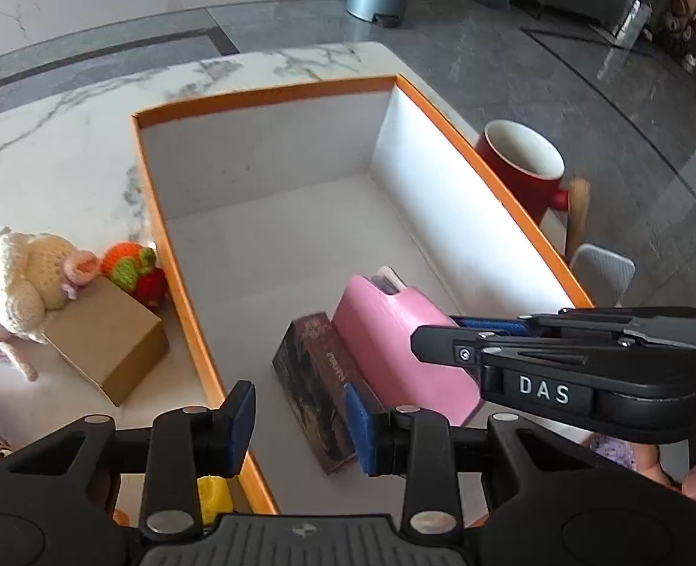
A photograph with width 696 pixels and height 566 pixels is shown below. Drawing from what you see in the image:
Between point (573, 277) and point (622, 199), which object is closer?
point (573, 277)

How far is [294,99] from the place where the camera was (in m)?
0.287

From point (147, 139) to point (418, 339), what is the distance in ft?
0.656

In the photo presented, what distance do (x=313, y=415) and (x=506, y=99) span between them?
1.409m

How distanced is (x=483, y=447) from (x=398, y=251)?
268 mm

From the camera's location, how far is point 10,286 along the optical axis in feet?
0.673

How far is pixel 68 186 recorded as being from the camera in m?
0.325

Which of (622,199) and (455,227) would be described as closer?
(455,227)

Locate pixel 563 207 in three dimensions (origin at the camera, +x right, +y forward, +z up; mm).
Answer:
(173, 327, 60)

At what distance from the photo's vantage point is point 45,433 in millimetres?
220

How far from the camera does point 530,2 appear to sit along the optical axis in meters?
2.018

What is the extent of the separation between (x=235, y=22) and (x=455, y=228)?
1354 millimetres

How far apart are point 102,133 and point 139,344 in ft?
0.834

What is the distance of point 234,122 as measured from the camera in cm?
27.7

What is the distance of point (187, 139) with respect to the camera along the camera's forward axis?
0.269 meters

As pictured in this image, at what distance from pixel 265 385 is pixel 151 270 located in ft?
0.334

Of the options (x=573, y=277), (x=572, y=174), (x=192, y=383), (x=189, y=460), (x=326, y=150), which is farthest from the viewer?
(x=572, y=174)

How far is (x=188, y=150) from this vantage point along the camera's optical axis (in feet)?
0.907

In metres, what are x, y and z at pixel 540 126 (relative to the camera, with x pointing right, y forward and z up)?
(0.633, 1.302, 0.499)

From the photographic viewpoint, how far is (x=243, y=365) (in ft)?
0.909

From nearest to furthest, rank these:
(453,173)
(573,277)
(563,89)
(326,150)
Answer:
(573,277)
(453,173)
(326,150)
(563,89)

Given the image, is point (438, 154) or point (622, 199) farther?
point (622, 199)

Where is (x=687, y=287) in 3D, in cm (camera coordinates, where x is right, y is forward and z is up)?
(103.0, 107.0, -1.2)
